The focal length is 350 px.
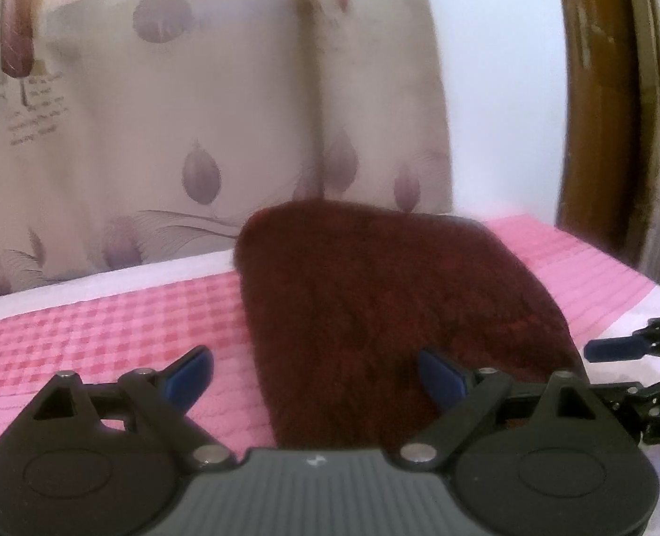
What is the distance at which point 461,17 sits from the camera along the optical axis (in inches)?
17.80

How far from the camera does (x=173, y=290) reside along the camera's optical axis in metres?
0.385

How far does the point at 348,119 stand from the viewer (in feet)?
1.423

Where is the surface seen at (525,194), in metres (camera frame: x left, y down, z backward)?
(-0.430, -0.159, -0.673)

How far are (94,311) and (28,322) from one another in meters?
0.107

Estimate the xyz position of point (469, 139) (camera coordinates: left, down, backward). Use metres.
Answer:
(-0.249, -0.227, -0.560)

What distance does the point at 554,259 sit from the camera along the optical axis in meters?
0.417

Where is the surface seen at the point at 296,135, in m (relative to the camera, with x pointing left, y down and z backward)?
(0.046, -0.182, -0.459)

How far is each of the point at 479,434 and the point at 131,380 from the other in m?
0.091

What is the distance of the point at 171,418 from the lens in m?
0.070

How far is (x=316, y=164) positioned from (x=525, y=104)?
1.524 ft

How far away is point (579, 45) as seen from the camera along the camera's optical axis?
564mm

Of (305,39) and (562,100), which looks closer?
(305,39)

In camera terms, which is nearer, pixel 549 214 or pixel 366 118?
pixel 366 118

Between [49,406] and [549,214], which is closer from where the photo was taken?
[49,406]

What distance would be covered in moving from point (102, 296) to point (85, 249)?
9.0 cm

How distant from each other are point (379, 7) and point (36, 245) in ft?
1.966

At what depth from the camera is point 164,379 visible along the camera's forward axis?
9.3 centimetres

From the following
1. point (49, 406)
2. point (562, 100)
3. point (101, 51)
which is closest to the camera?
point (49, 406)

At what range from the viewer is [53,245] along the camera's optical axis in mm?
377

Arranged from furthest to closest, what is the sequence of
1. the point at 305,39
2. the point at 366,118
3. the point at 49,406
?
the point at 366,118
the point at 305,39
the point at 49,406

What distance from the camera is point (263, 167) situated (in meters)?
0.465

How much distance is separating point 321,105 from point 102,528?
0.462 meters
